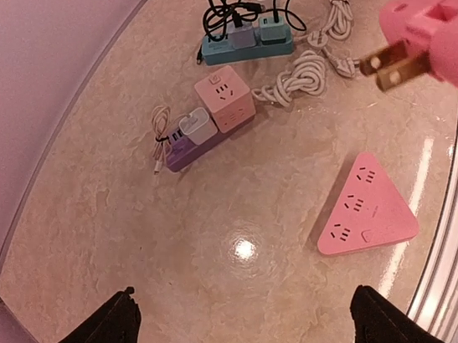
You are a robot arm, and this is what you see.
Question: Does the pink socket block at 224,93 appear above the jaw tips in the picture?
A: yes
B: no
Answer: A

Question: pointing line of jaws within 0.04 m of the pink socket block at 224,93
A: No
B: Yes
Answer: B

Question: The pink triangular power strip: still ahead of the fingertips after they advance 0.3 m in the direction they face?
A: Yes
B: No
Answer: B

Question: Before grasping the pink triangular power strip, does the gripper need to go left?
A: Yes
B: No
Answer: B

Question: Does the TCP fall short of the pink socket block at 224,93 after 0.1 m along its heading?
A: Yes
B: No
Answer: A

